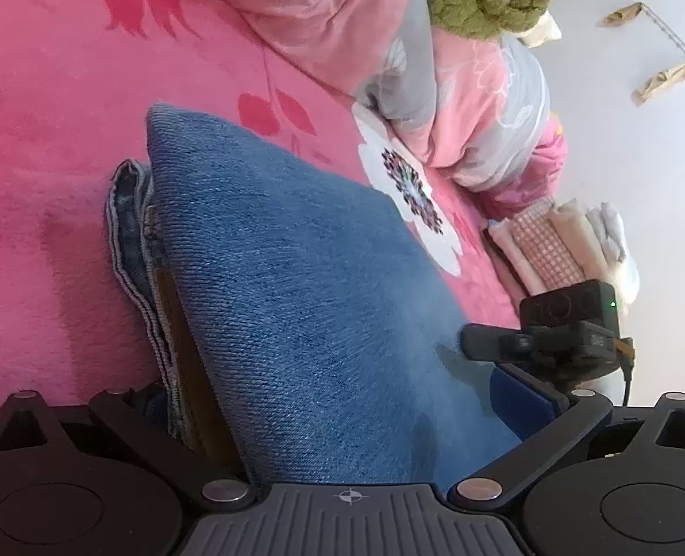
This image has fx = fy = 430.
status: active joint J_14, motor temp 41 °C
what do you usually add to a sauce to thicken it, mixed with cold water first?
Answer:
Cornstarch
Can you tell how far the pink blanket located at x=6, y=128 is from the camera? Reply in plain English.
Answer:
Roughly 102 mm from the viewpoint.
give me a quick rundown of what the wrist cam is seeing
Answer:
A folded piece of blue denim is right in front of the gripper, resting on a pink floral bed cover. Behind it are a bunched-up pink and grey comforter and a pile of folded fabric near a pale wall. A small black device with a green light sits at the right.
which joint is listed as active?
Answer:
The active joint is J_14.
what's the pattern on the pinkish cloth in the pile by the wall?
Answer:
It has a small check pattern.
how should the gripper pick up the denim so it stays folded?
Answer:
Grip all the folded layers together and lift slowly, keeping it level.
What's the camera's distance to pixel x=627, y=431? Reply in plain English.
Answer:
Pixel x=627, y=431 sits about 77 mm away.
